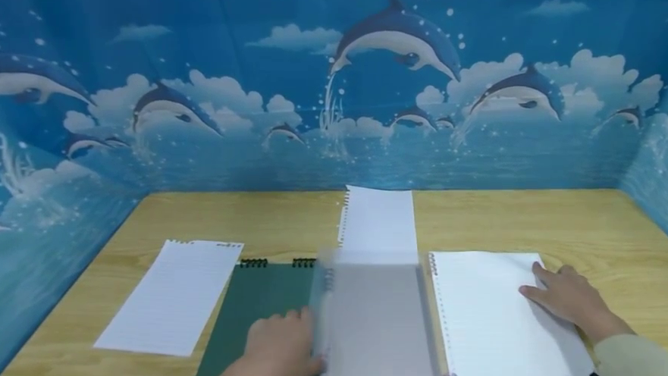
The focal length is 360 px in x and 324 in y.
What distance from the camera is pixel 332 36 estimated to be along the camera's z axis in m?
0.495

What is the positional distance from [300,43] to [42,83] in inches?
15.43

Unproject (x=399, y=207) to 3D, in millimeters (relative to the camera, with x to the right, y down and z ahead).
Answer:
(131, 44, 710)

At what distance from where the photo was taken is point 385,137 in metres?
0.637

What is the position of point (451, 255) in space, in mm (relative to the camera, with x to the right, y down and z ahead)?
(196, 125, 599)

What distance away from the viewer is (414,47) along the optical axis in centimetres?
50.3

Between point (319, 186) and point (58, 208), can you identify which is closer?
point (58, 208)

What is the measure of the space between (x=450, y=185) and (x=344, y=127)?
26.9 cm

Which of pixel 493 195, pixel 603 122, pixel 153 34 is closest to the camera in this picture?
pixel 153 34

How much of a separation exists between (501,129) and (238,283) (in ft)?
1.731

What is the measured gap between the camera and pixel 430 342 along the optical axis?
0.488m

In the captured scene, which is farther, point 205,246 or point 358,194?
point 358,194

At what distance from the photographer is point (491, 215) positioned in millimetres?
670

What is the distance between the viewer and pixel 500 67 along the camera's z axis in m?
0.522

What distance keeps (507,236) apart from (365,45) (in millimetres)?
435

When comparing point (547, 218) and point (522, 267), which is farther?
point (547, 218)

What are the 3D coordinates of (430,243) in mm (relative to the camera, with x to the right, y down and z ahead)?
(170, 108, 629)

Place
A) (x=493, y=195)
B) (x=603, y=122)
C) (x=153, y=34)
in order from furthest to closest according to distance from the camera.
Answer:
(x=493, y=195)
(x=603, y=122)
(x=153, y=34)

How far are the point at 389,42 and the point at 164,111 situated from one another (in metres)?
0.412

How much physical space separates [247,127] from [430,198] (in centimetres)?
38.6

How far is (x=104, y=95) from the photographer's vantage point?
582mm

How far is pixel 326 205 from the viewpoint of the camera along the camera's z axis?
2.400 feet

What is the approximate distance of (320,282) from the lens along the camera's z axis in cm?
57.5
